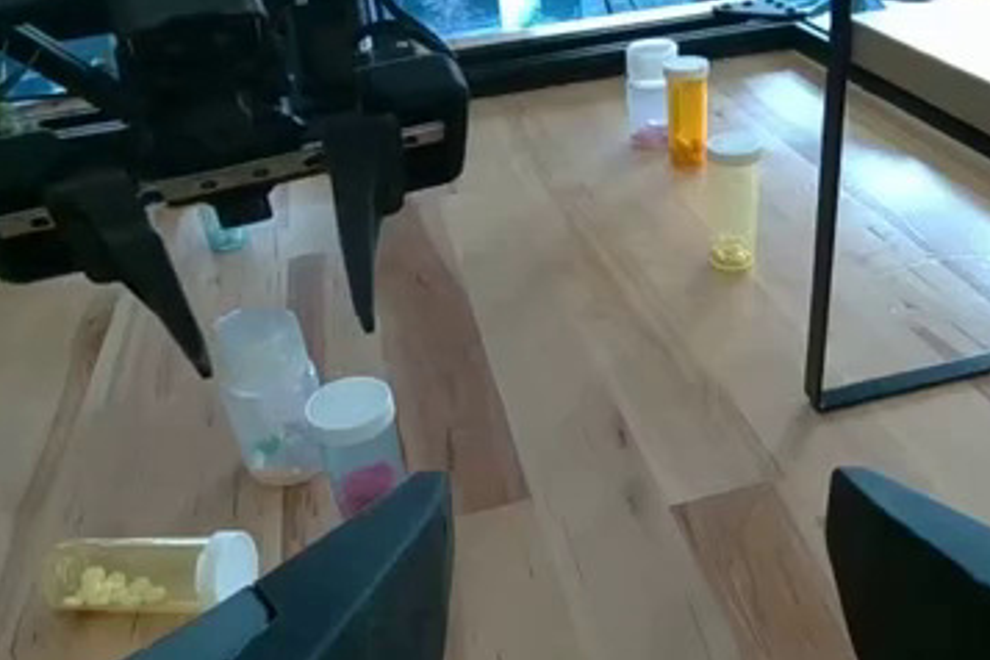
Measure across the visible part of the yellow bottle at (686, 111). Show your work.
Actual size ≈ 6.6 cm
Endpoints: (686, 56), (686, 167)
Size in the image = 167 - 56 = 111 px
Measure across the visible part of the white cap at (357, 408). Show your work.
Actual size ≈ 2.5 cm
Endpoints: (309, 421), (393, 400)
Size in the image = √((393 - 309)² + (421 - 400)²) = 87 px
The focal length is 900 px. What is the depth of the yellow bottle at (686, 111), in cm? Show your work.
Depth = focal length × actual size / size in the image = 900 × 6.6 / 111 = 53.5 cm
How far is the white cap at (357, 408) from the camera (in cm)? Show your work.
Depth = focal length × actual size / size in the image = 900 × 2.5 / 87 = 25.9 cm
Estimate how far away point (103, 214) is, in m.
0.290
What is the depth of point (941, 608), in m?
0.081
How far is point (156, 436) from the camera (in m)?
0.367
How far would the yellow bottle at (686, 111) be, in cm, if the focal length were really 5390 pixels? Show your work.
Depth = focal length × actual size / size in the image = 5390 × 6.6 / 111 = 320.5 cm
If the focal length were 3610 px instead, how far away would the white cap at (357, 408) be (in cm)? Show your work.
Depth = focal length × actual size / size in the image = 3610 × 2.5 / 87 = 103.7 cm
